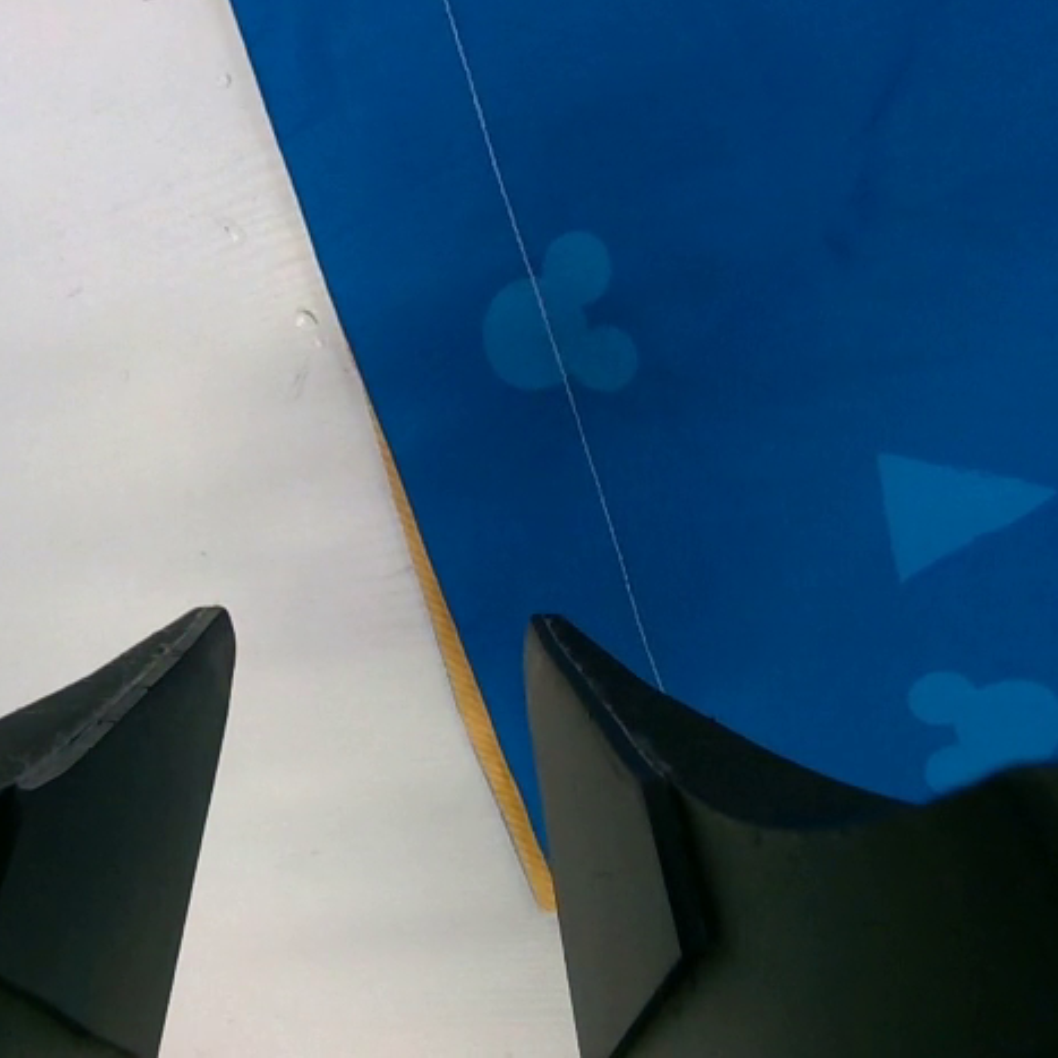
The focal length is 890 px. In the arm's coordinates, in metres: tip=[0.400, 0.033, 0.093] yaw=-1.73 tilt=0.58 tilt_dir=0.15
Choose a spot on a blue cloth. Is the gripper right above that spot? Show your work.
Blue cloth: pixel (830, 207)
Spot straight below the gripper: (446, 503)
Offset right in the image ≈ 0.076 m
Offset up in the image ≈ 0.069 m
Image right, in the arm's axes = (cos(yaw), sin(yaw)) = (cos(-1.73), sin(-1.73)) = (-0.159, -0.987)
Image up, in the arm's axes = (-sin(yaw), cos(yaw)) = (0.987, -0.159)
Move = offset right × image right + offset up × image up = 0.076 × (-0.159, -0.987) + 0.069 × (0.987, -0.159) = (0.056, -0.086) m
Target = tip + move = (0.400, 0.033) + (0.056, -0.086) = (0.456, -0.053) m
Length of the move = √(0.056² + (-0.086)²) = 0.103 m
Lined up (within 0.02 m)? 0.103 ≥ 0.02, so no
